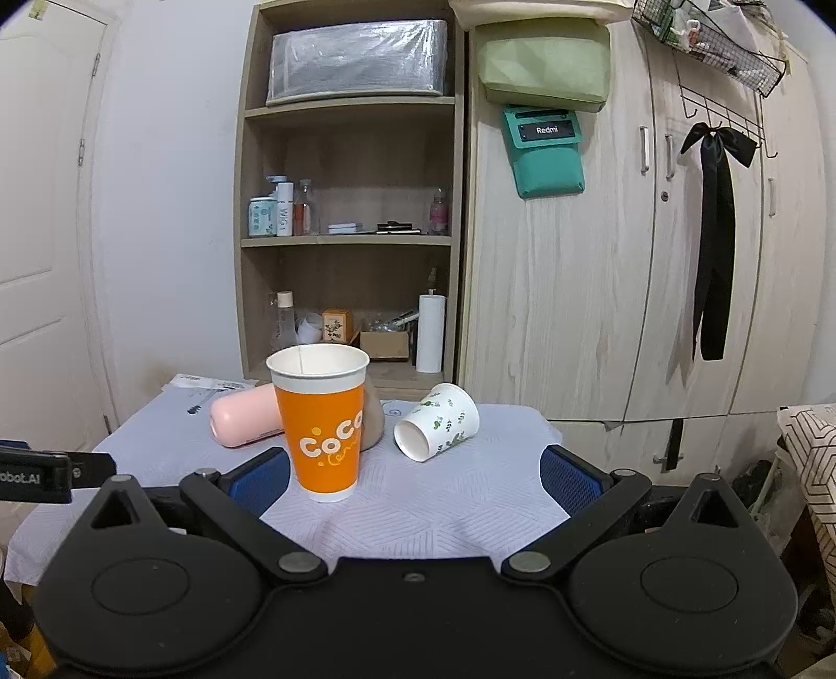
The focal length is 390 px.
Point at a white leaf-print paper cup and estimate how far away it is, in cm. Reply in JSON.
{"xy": [445, 418], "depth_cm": 42.1}
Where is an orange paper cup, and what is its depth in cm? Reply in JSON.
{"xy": [317, 380], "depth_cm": 29.7}
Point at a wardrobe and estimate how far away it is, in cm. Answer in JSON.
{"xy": [579, 288], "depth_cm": 70.5}
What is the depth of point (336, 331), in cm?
101.1
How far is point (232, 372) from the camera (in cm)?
125.8
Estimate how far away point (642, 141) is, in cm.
59.2
